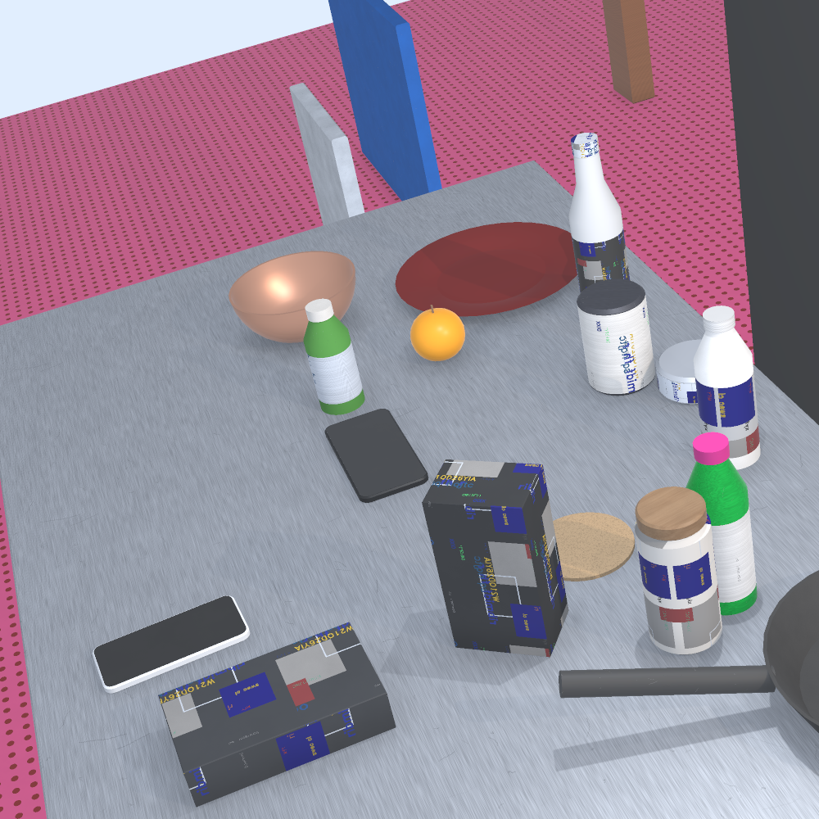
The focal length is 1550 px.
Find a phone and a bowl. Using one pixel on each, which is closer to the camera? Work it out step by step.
Phone: at (169, 644), depth ≈ 147.6 cm
Bowl: at (291, 292), depth ≈ 201.0 cm
Depths: 147.6 < 201.0
Closer: phone
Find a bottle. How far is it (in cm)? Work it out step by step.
Position in the image: (332, 360)
Edges: (317, 300), (345, 413)
Size in the image = √((345 - 317)² + (413 - 300)²) = 116 px
True size ≈ 13.6 cm
Distance = focal length · true size / size in the image = 1550 · 13.6 / 116 = 181.7 cm
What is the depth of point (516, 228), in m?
2.061
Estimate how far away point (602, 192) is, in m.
1.746
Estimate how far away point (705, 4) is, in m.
5.390
